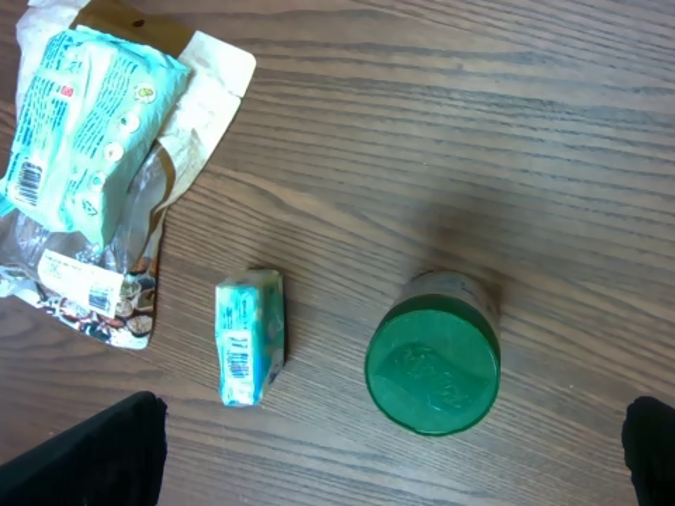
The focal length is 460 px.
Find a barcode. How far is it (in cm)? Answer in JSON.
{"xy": [27, 183], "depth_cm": 26.2}
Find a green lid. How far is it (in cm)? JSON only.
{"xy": [433, 360], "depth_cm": 21.6}
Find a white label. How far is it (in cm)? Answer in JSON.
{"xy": [87, 283], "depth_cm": 29.9}
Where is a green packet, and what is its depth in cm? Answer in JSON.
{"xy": [249, 325], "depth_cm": 26.7}
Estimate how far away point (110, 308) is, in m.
0.310
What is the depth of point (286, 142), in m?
0.296
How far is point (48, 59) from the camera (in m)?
0.256
